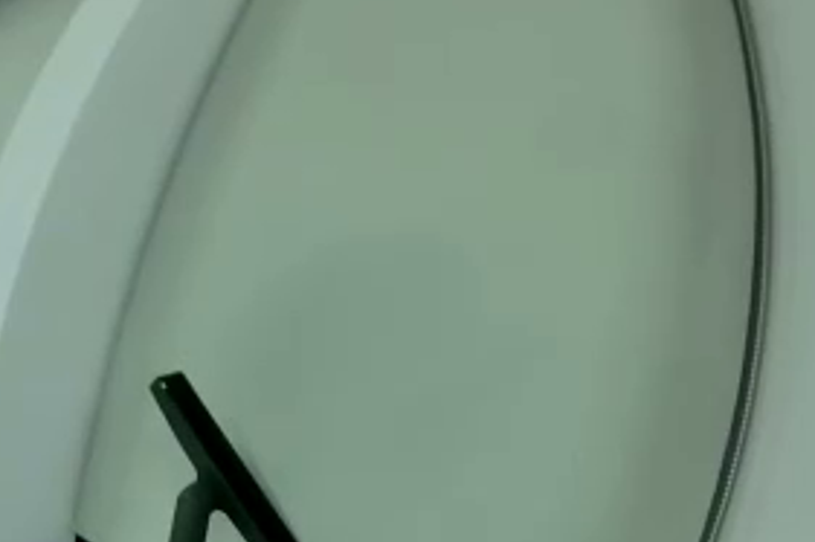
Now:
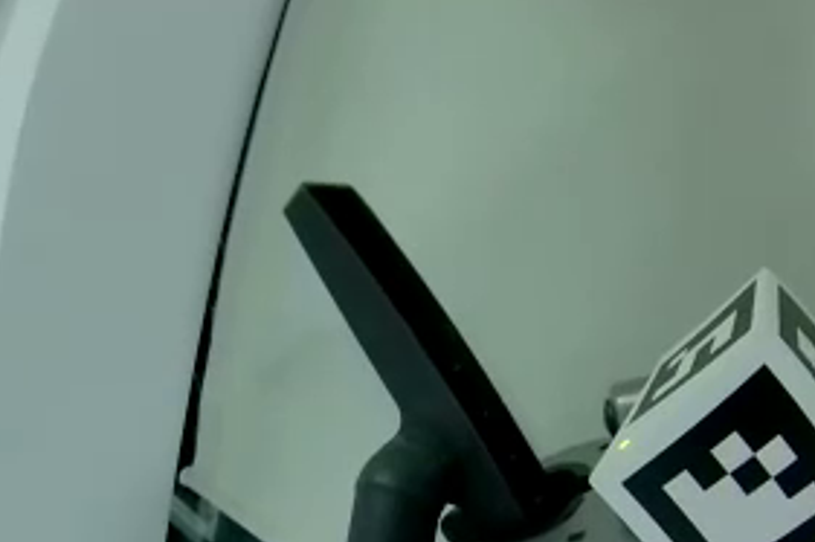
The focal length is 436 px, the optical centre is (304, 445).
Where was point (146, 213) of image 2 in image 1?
[74, 357]
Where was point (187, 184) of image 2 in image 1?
[99, 339]
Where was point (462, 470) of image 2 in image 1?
[219, 495]
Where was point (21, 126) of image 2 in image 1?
[10, 307]
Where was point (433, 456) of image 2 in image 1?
[206, 489]
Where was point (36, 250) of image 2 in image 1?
[12, 378]
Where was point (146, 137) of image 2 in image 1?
[77, 313]
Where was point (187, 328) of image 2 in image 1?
[94, 426]
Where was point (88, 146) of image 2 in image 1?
[45, 319]
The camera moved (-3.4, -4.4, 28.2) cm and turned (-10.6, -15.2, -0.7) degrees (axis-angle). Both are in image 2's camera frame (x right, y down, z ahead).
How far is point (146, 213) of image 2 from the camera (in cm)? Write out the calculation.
Same point in image 1: (74, 357)
Lens distortion: too large to triangulate
Depth: about 34.0 cm
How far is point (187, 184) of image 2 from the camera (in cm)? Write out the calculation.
Same point in image 1: (99, 339)
Lens distortion: too large to triangulate
Depth: about 35.4 cm
